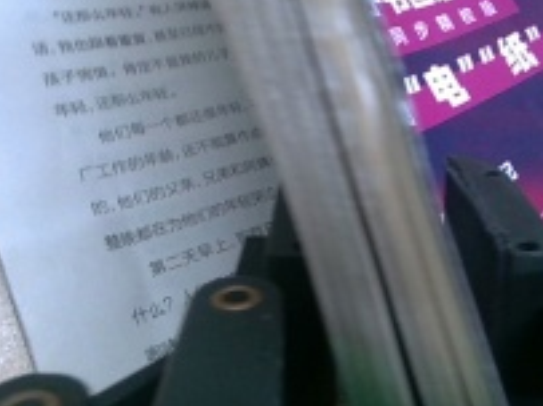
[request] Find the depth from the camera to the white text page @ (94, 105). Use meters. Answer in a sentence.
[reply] The estimated depth of the white text page @ (94, 105) from the camera is 0.121 meters.
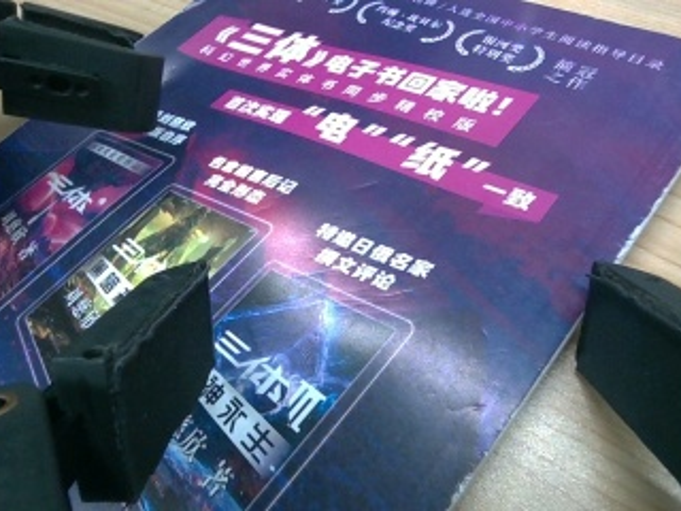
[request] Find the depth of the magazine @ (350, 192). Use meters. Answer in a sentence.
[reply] The estimated depth of the magazine @ (350, 192) from the camera is 0.125 meters.
